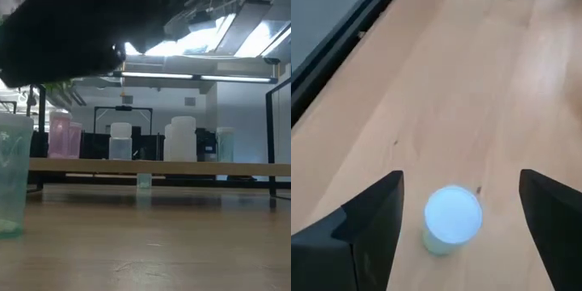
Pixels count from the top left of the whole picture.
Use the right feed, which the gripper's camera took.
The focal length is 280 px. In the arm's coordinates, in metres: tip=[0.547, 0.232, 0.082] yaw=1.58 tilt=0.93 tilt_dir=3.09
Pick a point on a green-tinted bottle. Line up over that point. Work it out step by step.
Green-tinted bottle: pixel (452, 218)
Going straight down, the gripper lands at: (459, 202)
Error right in the image ≈ -0.003 m
Error up in the image ≈ -0.007 m
Image right, in the arm's axes = (cos(yaw), sin(yaw)) = (cos(1.58), sin(1.58)) = (-0.009, 1.000)
Image up, in the arm's axes = (-sin(yaw), cos(yaw)) = (-1.000, -0.009)
Move = error right × image right + error up × image up = -0.003 × (-0.009, 1.000) + (-0.007) × (-1.000, -0.009) = (0.007, -0.003) m
New position = tip + move = (0.547, 0.232) + (0.007, -0.003) = (0.554, 0.229) m
Length of the move = √(0.007² + (-0.003)²) = 0.008 m
Lined up to begin with (within 0.02 m)? 0.008 < 0.02, so yes
